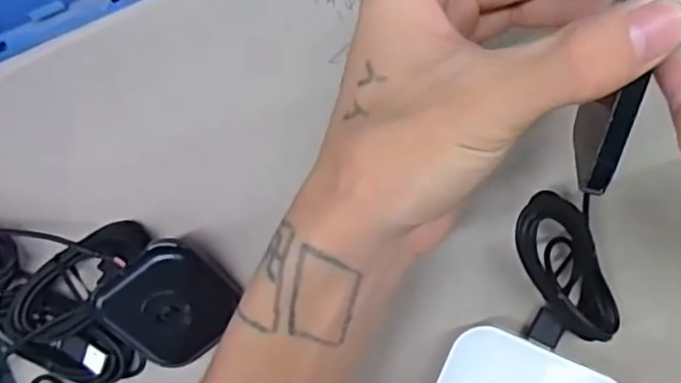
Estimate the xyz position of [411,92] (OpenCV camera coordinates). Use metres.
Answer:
(0.022, -0.030, 0.202)

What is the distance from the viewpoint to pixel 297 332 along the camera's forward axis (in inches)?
9.07

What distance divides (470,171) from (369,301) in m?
0.07

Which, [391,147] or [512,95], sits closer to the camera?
[512,95]

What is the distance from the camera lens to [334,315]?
23.1 cm

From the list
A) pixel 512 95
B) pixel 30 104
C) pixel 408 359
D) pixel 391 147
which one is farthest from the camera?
pixel 30 104

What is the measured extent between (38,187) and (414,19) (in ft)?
0.87

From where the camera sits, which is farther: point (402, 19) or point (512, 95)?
point (402, 19)

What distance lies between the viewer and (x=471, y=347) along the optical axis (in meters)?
0.29

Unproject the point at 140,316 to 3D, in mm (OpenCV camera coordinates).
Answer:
(-95, 62, 331)

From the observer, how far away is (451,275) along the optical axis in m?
0.32

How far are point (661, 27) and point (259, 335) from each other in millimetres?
162

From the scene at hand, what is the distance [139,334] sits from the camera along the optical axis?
33.7 cm

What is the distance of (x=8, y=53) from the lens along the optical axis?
0.39 m

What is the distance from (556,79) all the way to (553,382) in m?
0.17

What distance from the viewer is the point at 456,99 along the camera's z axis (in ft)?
0.63

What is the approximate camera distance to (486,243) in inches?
12.48

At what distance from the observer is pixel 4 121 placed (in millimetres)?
388

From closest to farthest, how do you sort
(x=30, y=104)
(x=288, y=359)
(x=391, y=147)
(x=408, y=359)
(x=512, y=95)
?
(x=512, y=95)
(x=391, y=147)
(x=288, y=359)
(x=408, y=359)
(x=30, y=104)

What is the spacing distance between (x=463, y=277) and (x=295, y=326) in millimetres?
121

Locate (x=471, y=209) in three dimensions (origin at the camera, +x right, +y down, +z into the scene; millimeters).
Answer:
(66, 9, 318)

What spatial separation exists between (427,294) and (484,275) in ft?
0.10
